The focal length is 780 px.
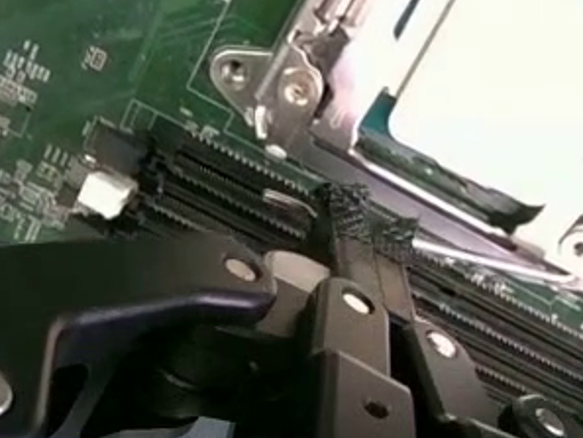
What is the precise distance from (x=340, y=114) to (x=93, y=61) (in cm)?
5.1

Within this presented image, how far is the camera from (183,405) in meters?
0.11

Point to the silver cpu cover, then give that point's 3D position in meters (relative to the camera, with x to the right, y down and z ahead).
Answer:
(342, 12), at (0.009, -0.037, 0.148)

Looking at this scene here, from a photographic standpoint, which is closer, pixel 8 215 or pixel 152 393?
pixel 152 393

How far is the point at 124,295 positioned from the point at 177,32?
77 mm

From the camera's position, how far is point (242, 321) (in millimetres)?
108

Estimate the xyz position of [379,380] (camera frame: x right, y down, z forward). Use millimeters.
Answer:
(11, 21, 98)

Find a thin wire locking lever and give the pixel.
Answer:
(450, 246)

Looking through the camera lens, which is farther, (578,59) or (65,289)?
(578,59)

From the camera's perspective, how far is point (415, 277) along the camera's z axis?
176 mm

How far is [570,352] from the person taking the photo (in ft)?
0.61

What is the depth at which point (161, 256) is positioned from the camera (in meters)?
0.11

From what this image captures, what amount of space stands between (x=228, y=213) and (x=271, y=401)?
0.07 metres

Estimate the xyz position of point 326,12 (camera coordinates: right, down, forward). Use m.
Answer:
(0.006, -0.038, 0.148)

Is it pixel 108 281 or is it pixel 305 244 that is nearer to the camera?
pixel 108 281

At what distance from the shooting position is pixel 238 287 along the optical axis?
0.354 ft

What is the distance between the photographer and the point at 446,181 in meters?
0.16

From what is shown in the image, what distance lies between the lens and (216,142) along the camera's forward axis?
167 millimetres

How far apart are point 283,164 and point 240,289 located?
63mm
